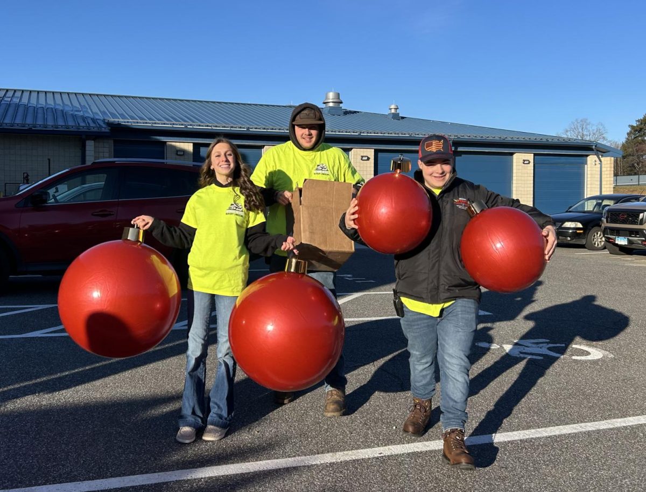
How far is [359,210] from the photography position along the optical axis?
319 cm

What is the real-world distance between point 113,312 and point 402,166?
5.53 ft

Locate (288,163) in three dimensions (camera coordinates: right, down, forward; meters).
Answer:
(-0.24, -0.59, 4.25)

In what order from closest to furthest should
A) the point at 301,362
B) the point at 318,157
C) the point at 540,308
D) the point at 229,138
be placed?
the point at 301,362 < the point at 318,157 < the point at 540,308 < the point at 229,138

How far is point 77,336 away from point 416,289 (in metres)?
1.94

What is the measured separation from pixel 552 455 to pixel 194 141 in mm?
18338

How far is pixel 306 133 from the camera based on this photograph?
4238mm

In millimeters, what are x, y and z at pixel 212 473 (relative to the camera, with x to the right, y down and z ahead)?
(-610, 1254, 3287)

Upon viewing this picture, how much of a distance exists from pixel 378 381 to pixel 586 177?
2457 cm

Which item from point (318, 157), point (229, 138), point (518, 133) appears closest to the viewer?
point (318, 157)

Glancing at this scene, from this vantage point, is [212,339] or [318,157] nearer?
[318,157]

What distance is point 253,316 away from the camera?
2.63 meters

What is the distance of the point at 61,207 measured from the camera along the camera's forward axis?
9.12m

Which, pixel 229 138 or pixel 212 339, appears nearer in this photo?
pixel 212 339

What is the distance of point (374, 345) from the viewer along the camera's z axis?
20.6ft

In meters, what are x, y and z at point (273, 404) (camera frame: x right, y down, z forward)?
(-0.37, 1.19, 4.46)

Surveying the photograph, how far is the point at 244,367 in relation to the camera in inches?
107

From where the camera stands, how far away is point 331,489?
123 inches

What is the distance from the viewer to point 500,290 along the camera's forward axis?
3.16 meters

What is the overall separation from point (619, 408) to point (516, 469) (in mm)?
1531

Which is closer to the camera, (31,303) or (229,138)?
(31,303)

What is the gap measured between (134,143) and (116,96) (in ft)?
22.8

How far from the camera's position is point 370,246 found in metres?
3.19
